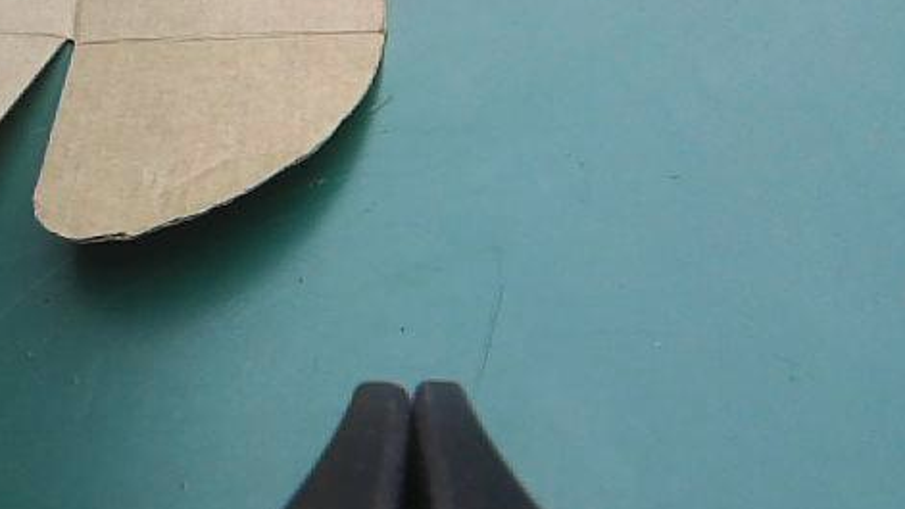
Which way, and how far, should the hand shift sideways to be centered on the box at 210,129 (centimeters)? 5.6 centimeters left
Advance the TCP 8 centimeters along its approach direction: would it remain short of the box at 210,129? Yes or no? Yes
